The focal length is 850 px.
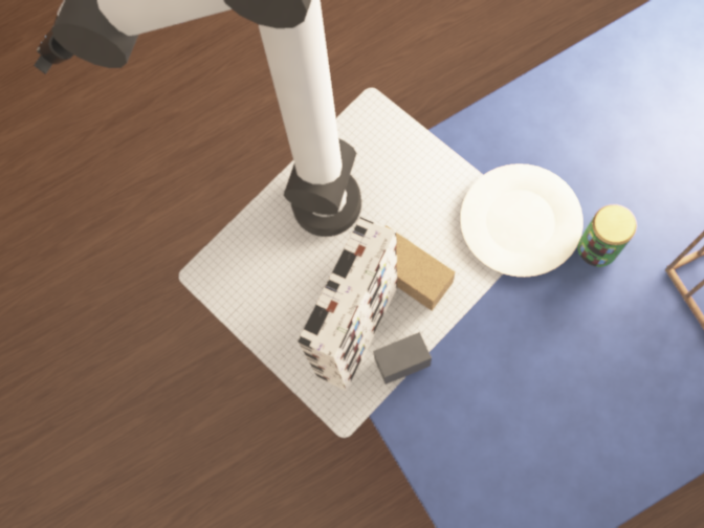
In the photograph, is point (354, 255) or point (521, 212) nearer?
point (354, 255)

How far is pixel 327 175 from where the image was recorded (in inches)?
50.83

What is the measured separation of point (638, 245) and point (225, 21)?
144.7cm

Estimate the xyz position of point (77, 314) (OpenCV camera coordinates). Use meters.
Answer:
(-0.715, 0.132, 2.183)

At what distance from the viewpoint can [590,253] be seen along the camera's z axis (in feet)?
4.571

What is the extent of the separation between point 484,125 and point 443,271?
31.0cm

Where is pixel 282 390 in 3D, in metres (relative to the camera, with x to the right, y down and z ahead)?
(-0.172, 0.311, 2.096)

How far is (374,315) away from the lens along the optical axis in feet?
4.338

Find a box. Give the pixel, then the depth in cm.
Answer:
(351, 304), 114.4 cm

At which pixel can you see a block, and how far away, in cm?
[402, 357], 133.6 cm

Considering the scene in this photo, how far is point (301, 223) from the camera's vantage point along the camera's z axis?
145.5cm

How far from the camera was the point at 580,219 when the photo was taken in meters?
1.445

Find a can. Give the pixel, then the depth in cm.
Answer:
[607, 235], 132.4 cm

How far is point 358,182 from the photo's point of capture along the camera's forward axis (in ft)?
4.929

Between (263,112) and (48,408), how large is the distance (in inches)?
37.87

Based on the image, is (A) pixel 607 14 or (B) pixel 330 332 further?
(A) pixel 607 14

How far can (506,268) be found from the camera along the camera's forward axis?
1.427 metres

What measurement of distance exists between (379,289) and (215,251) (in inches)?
14.24

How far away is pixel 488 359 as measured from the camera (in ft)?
4.592

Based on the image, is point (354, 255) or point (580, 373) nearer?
point (354, 255)
